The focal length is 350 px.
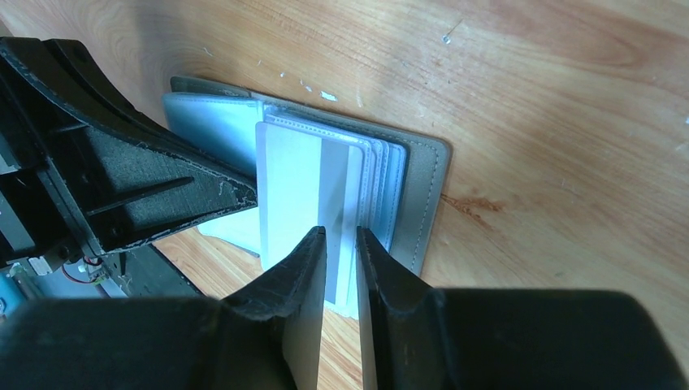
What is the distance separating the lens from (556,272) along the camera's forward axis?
0.122m

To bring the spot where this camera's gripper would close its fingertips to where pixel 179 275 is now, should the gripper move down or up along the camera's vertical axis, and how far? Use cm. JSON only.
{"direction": "down", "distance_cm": 5.4}

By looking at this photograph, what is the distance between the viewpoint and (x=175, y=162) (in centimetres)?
17.0

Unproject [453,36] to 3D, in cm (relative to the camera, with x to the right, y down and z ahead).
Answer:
(3.7, -5.1, 11.3)

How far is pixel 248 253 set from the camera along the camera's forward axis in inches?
9.09

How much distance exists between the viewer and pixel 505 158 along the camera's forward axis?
118mm

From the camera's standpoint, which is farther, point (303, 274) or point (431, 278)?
point (431, 278)

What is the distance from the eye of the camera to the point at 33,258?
0.148 meters

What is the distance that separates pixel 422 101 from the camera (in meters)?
0.127

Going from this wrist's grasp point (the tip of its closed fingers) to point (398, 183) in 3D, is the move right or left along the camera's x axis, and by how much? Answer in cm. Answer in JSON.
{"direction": "right", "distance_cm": 2.9}

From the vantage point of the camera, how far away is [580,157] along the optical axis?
0.347ft

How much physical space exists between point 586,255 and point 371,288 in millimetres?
80

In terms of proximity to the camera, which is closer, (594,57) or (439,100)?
(594,57)

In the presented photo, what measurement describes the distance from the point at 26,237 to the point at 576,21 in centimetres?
21.8

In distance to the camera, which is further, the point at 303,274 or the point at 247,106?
the point at 247,106

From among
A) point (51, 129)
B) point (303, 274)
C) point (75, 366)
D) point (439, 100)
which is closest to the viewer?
point (75, 366)

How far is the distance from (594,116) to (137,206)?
0.194 meters

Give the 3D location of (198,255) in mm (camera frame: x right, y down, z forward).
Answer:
(-111, 49, 271)

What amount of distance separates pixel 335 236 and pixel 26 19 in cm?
33.7

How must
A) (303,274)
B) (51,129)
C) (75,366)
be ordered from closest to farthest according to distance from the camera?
(75,366) → (303,274) → (51,129)

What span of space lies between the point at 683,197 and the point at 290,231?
0.143 meters

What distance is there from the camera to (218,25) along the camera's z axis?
0.171m

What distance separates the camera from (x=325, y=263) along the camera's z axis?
0.503ft

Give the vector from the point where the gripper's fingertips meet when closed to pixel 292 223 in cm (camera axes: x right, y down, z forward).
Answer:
(-1.7, -0.3, 1.9)

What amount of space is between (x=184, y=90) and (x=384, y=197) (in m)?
0.139

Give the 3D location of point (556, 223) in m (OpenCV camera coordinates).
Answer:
(0.072, 0.010, 0.116)

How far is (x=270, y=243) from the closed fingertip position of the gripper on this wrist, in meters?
0.045
